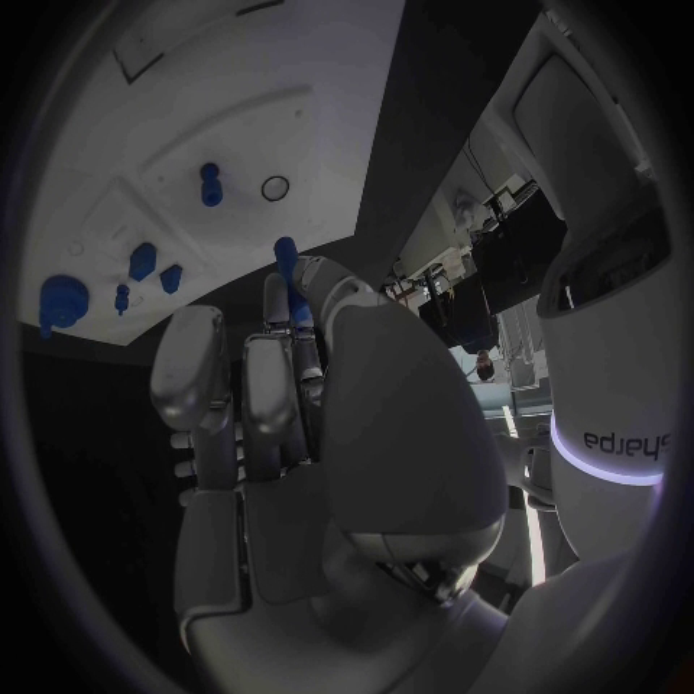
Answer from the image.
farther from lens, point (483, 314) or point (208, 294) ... point (483, 314)
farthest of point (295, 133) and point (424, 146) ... point (424, 146)
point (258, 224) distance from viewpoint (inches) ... 6.1
